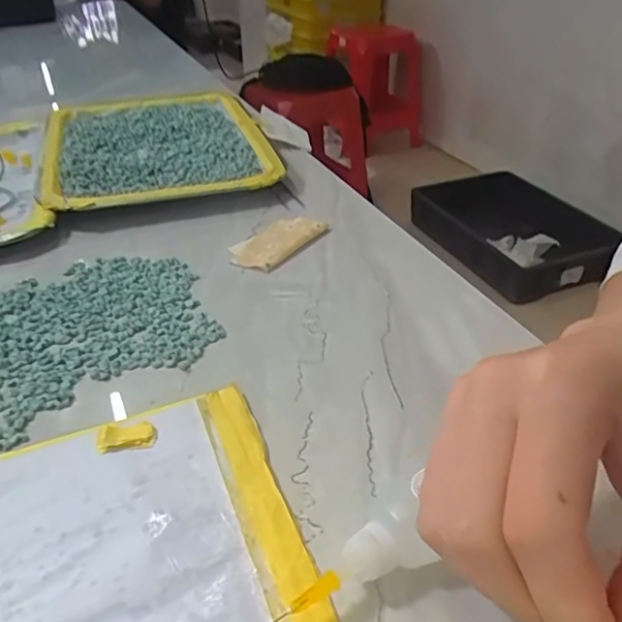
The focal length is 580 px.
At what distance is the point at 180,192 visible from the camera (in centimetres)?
44.5

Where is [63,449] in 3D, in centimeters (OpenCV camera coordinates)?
(-10.8, 6.0, 25.4)

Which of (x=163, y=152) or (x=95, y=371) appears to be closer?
(x=95, y=371)

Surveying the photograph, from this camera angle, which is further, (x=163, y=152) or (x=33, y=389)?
(x=163, y=152)

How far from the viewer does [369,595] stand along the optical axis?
200mm

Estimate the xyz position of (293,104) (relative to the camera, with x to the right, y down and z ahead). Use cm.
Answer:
(-6.6, -75.8, 213.6)

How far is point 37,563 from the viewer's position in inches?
8.21

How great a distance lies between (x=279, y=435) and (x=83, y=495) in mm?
83

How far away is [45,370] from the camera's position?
0.978 ft

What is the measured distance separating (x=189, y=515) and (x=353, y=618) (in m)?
0.07

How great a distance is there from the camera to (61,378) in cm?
29.2

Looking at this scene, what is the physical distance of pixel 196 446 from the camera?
0.25 metres

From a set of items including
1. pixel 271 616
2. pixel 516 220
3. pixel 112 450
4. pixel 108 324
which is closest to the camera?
pixel 271 616

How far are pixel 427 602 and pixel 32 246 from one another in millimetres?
343

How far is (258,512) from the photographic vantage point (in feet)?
0.74

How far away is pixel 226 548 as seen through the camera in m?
0.21

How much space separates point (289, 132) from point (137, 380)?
1.276ft

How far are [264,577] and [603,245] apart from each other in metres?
1.99

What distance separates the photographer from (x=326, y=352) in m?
0.31

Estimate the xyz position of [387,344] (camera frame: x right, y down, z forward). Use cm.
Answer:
(4.1, 1.8, 31.5)

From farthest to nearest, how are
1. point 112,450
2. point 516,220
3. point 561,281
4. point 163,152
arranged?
point 516,220
point 561,281
point 163,152
point 112,450

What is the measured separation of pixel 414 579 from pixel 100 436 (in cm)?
14.0

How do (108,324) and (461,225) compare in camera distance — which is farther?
(461,225)
